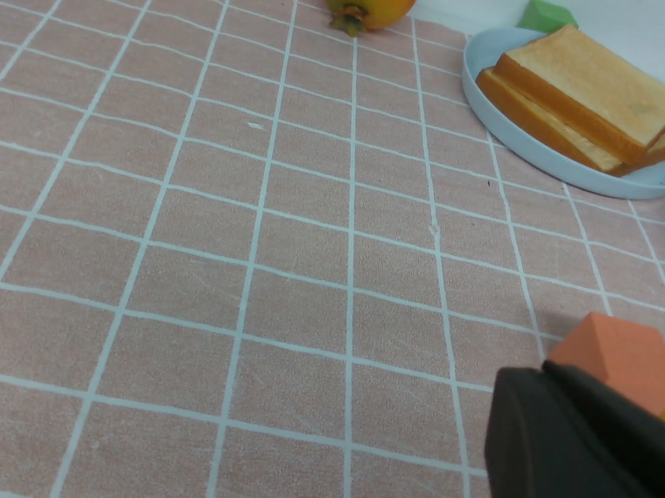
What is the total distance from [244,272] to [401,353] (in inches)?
2.87

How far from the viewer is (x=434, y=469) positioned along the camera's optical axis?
8.82 inches

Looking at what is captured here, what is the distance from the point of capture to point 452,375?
0.26 m

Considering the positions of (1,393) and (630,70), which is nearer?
(1,393)

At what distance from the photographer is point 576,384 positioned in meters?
0.10

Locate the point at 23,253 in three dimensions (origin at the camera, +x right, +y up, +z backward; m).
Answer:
(-0.116, -0.002, -0.230)

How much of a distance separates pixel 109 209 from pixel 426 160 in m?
0.19

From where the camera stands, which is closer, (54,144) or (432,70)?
(54,144)

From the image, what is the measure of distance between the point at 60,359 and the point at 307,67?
10.25 inches

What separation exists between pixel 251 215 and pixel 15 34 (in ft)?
0.55

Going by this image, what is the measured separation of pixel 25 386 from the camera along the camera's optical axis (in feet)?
0.64

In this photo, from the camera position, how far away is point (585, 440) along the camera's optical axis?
88 mm

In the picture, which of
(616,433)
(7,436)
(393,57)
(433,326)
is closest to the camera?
(616,433)

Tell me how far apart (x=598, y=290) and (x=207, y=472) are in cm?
22.9

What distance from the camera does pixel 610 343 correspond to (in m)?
0.25

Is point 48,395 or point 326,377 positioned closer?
point 48,395

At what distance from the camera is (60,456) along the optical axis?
0.18 meters

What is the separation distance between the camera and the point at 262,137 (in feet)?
1.09

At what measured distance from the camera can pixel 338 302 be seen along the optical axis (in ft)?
0.87

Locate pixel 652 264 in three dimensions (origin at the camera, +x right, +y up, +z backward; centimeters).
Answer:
(18.1, -0.9, -36.8)

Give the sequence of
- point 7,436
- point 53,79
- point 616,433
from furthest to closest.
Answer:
point 53,79
point 7,436
point 616,433

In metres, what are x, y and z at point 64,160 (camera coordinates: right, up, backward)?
(-0.118, 0.039, -0.271)

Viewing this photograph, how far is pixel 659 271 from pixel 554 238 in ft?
0.21
